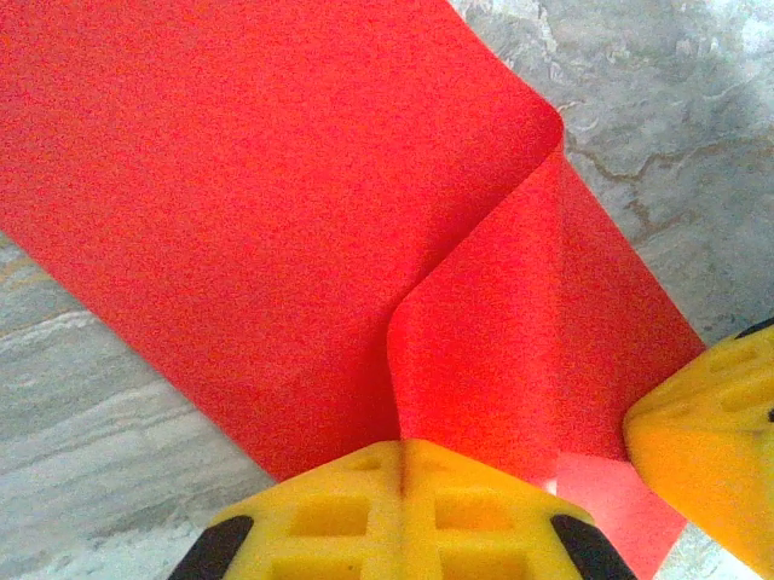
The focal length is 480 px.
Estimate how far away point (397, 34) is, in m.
0.10
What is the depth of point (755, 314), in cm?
13.1
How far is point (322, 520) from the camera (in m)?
0.07
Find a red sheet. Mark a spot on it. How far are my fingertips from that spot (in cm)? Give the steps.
Where the fingertips would meet: at (399, 469), depth ≈ 9.3 cm
Red sheet: at (254, 180), depth ≈ 8.8 cm
Forward = object depth − fingertip depth = 8.8 − 9.3 = -0.5 cm
Right of the fingertips ≈ -2.7 cm
Down from the fingertips ≈ -5.6 cm
Total distance = √(forward² + right² + down²) = √((-0.5)² + (-2.7)² + (-5.6)²) = 6.2 cm
